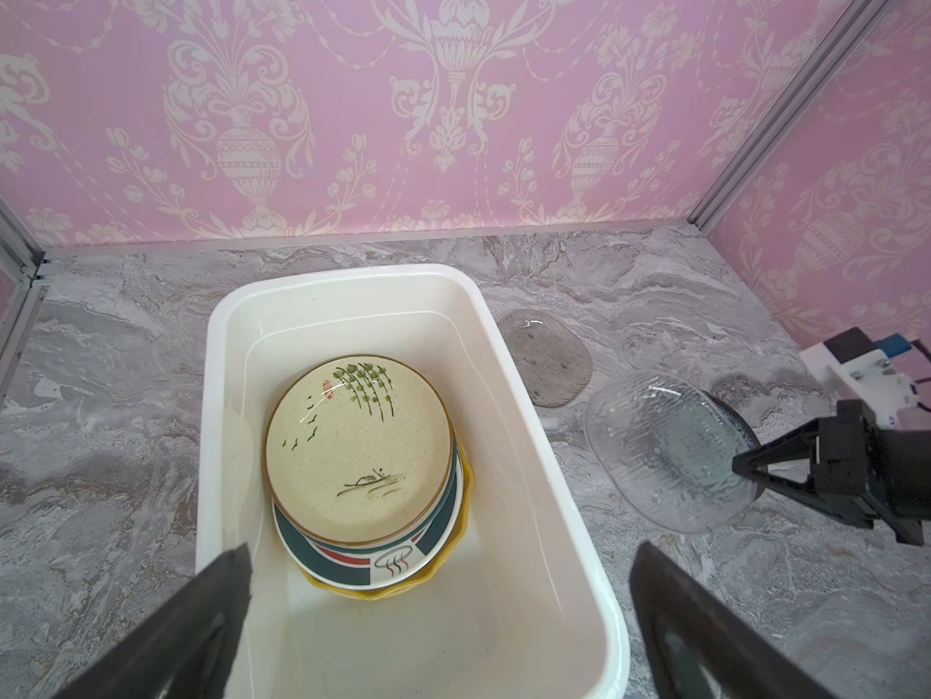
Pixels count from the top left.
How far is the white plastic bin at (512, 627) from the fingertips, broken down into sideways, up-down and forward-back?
right by 7.2 cm, down by 30.5 cm, forward by 15.8 cm

